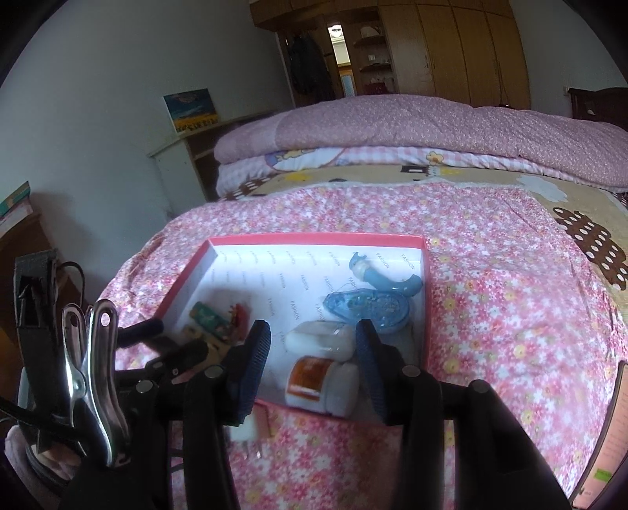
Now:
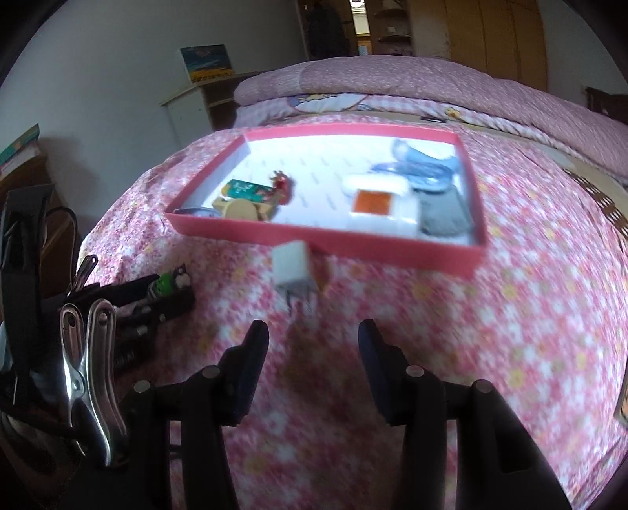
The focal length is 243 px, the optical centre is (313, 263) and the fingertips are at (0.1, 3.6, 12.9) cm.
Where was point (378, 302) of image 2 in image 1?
[317, 451]
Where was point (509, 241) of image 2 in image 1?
[466, 377]
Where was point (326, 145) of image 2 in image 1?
[286, 257]
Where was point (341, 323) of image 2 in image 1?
[287, 465]
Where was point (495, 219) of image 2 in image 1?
[455, 348]
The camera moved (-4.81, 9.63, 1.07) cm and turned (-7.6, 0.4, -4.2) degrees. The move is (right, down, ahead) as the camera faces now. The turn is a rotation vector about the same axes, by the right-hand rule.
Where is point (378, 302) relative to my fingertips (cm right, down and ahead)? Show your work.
In image 1: (317, 451)
Lens distortion: too large to triangulate
Estimated depth ≈ 14.7 cm
Right of the camera = (x - centre x) * depth / focal length = (378 - 313) * 14.7 / 243 = 3.9 cm
Down from the camera = (y - centre y) * depth / focal length = (302 - 263) * 14.7 / 243 = 2.4 cm
Offset = (right, down, depth) - fingertips = (3.9, 2.4, 14.7) - (0.1, 3.6, 12.9) = (3.8, -1.2, 1.8) cm
Would the fingertips close on that exact spot? no
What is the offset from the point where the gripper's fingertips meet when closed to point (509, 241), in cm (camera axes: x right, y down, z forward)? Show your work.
In image 1: (466, 377)
Lens distortion: too large to triangulate
Estimated depth ≈ 15.0 cm
Right of the camera ≈ 16.0 cm
Down from the camera ≈ -1.8 cm
Offset = (right, down, depth) - fingertips = (16.0, -1.8, 15.0) - (0.1, 3.6, 12.9) = (15.9, -5.4, 2.1) cm
Would the fingertips close on that exact spot? no
